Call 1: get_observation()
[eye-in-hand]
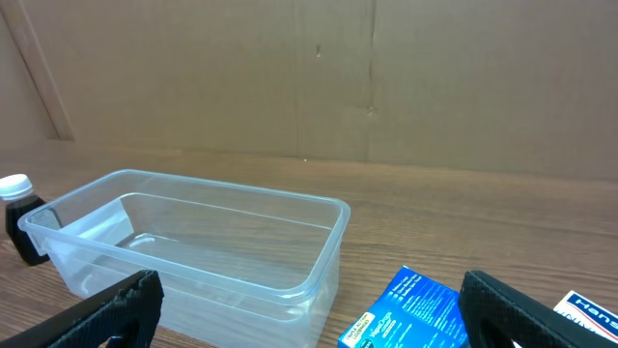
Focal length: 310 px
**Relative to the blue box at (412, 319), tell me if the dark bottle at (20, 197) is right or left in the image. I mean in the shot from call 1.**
left

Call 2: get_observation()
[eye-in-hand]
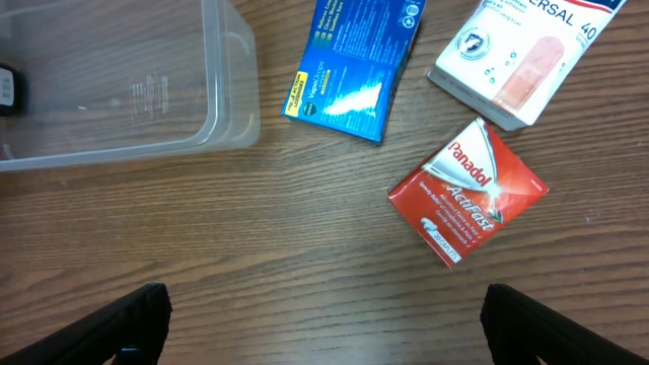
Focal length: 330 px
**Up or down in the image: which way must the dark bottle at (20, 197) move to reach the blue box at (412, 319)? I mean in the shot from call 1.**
down

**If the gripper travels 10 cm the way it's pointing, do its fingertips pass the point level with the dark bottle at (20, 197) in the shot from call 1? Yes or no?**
no

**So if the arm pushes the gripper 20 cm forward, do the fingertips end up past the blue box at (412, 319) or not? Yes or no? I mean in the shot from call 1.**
yes

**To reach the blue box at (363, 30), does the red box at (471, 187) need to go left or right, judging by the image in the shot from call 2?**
left

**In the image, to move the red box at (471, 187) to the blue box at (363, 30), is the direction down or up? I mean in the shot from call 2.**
up

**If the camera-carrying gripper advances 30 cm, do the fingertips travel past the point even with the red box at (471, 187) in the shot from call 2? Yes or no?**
yes

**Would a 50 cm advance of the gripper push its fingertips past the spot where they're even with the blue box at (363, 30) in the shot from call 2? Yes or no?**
yes

